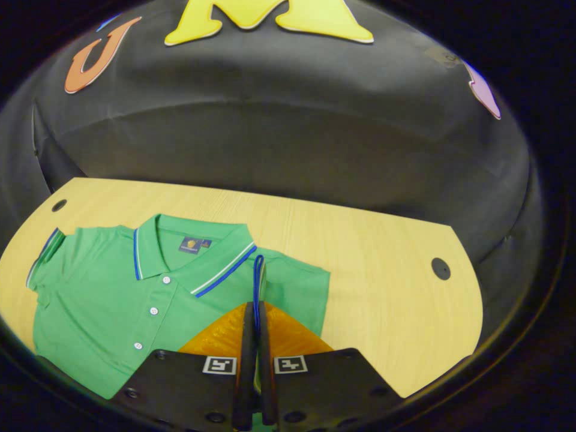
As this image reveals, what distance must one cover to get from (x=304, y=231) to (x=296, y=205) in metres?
0.072

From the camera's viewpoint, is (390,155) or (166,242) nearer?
(166,242)

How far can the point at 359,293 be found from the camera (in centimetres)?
21.6

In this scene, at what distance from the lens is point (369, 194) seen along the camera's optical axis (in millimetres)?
350

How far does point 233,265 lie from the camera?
219 millimetres

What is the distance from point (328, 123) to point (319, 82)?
0.254 ft

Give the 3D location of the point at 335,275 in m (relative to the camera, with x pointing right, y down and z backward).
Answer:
(0.065, 0.086, -0.236)

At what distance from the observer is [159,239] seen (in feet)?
0.745

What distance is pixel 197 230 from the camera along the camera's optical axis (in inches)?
9.98

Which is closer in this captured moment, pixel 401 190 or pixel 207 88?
pixel 207 88

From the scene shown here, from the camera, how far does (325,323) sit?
0.585ft

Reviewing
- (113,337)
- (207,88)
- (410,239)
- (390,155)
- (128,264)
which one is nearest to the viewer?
(113,337)

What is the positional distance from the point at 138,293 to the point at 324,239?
0.876 feet

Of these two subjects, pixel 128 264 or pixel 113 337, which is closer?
pixel 113 337

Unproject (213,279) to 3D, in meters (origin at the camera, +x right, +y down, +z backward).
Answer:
(-0.082, 0.083, -0.197)

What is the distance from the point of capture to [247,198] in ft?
1.138

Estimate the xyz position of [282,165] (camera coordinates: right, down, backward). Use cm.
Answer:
(-0.8, -9.8, -32.3)

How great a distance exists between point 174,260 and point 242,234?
9.9 cm

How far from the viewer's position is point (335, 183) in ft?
1.117

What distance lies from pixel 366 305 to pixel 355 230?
15.0 centimetres

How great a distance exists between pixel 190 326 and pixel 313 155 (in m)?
0.319

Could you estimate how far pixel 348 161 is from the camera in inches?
12.11

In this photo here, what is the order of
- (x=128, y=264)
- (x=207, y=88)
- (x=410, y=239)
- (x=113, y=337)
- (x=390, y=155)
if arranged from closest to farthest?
(x=113, y=337) → (x=128, y=264) → (x=207, y=88) → (x=390, y=155) → (x=410, y=239)
